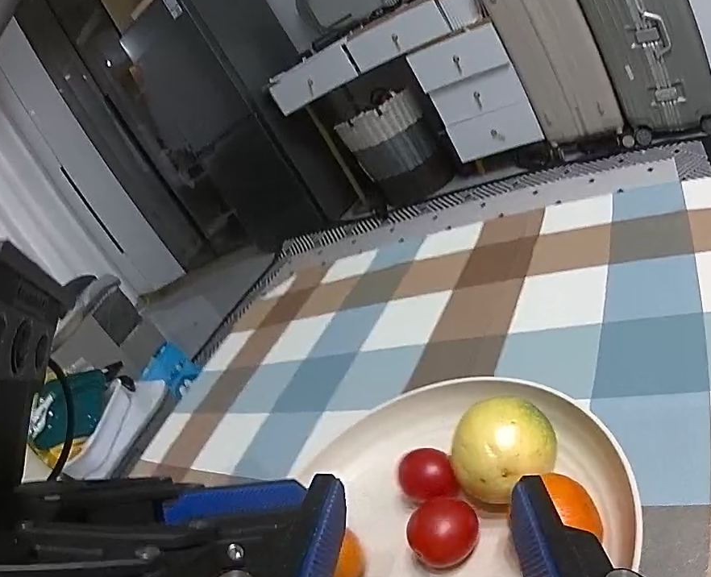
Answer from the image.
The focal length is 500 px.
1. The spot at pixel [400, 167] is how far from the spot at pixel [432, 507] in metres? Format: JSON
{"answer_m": 1.85}
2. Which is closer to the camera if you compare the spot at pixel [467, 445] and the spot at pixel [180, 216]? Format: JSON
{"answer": "spot at pixel [467, 445]"}
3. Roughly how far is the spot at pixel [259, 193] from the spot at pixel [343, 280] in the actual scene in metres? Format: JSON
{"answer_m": 1.90}
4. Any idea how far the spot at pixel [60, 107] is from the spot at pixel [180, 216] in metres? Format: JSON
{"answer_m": 1.16}
